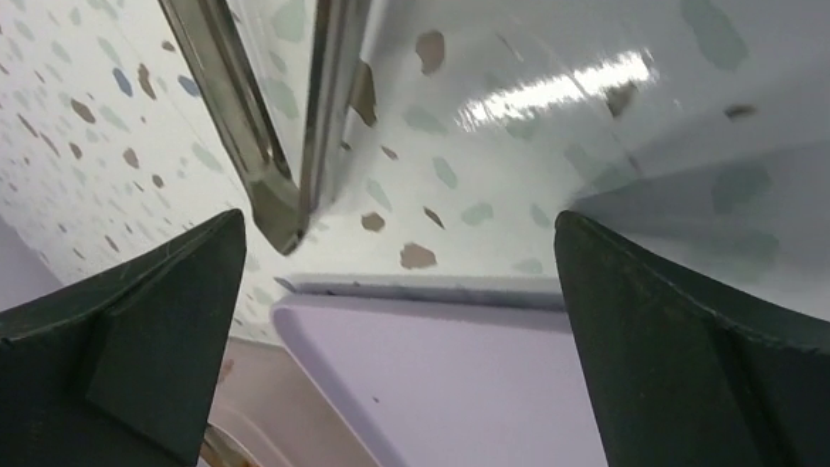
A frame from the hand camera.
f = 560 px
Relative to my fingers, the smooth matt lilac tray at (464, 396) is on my right.
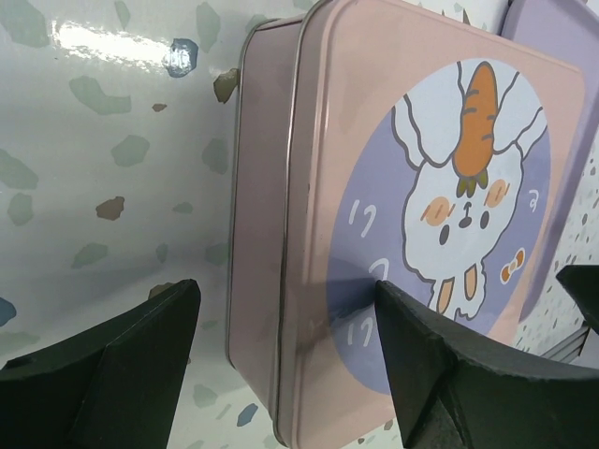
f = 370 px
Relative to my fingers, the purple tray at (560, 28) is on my right.
